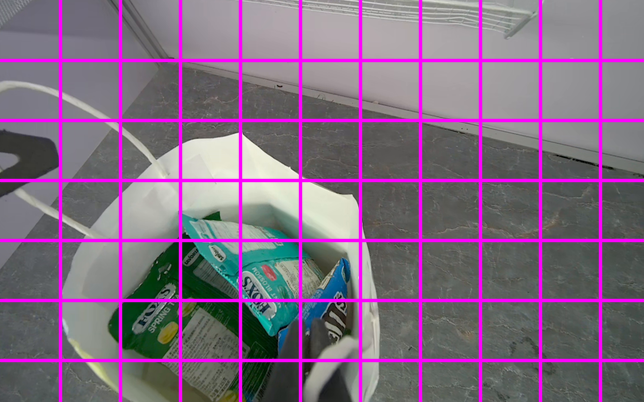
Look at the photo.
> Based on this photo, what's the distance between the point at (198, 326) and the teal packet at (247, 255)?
5.5 centimeters
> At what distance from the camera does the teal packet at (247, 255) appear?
17.6 centimeters
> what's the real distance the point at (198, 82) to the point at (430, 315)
66.3 centimeters
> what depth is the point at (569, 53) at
35.6 centimeters
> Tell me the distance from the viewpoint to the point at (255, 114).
59.2 centimeters
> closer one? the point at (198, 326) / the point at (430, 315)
The point at (198, 326)
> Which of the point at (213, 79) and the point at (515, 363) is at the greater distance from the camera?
The point at (213, 79)
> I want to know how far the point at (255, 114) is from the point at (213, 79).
16.4 centimeters
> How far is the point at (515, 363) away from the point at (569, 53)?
36.9 centimeters
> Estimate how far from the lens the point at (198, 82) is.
64.9 centimeters
